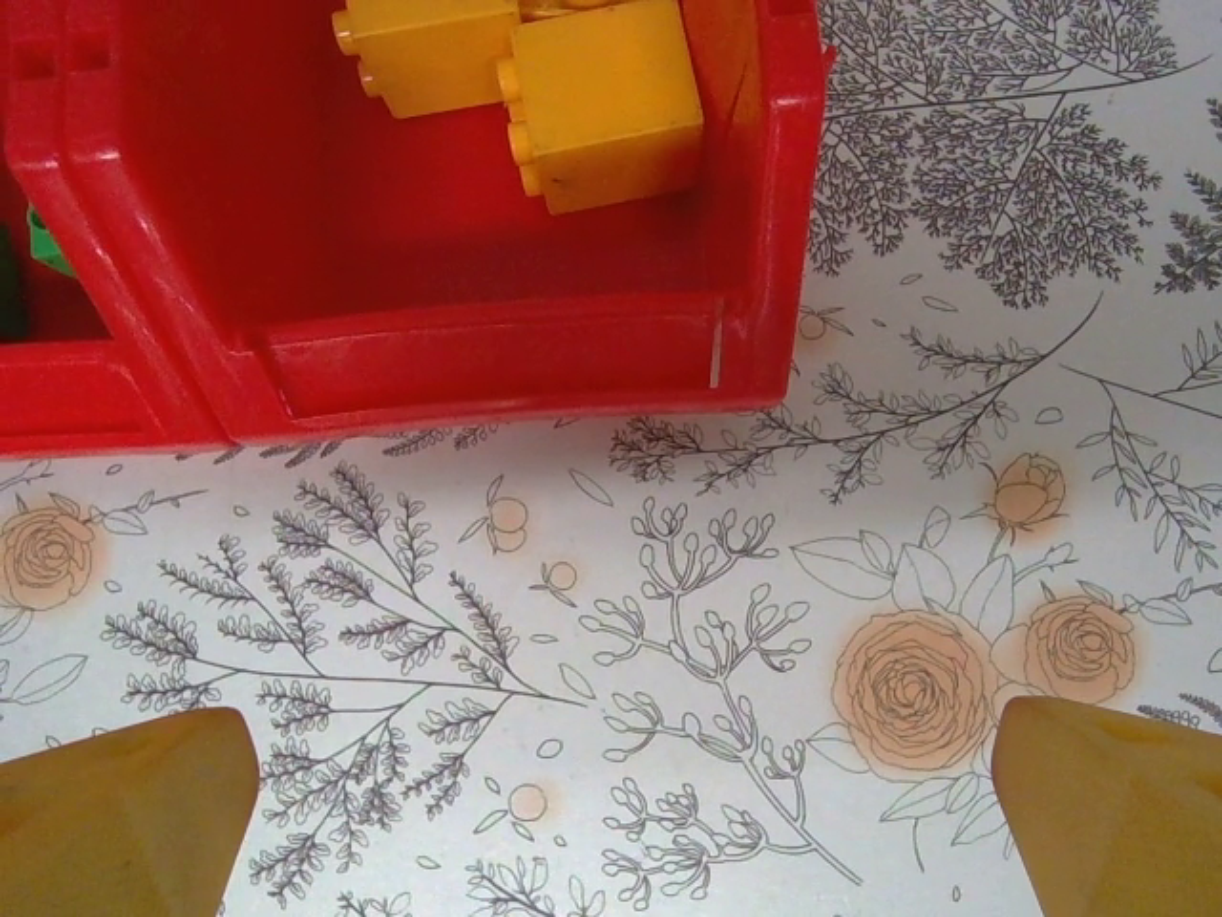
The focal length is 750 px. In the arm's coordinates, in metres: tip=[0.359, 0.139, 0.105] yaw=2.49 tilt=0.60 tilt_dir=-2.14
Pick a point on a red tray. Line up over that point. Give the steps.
Red tray: at (478, 363)
Where the gripper would land: (641, 661)
Error right in the picture ~ -0.031 m
Error up in the picture ~ 0.063 m
Picture right, in the arm's axes = (cos(yaw), sin(yaw)) = (cos(2.49), sin(2.49)) = (-0.795, 0.606)
Picture up, in the arm's axes = (-sin(yaw), cos(yaw)) = (-0.606, -0.795)
Move = error right * picture right + error up * picture up = -0.031 * (-0.795, 0.606) + 0.063 * (-0.606, -0.795) = (-0.014, -0.069) m
New position = tip + move = (0.359, 0.139) + (-0.014, -0.069) = (0.345, 0.070) m
Distance to move = sqrt((-0.014)**2 + (-0.069)**2) = 0.070 m
Lined up already (within 0.02 m)? 0.070 >= 0.02, so no
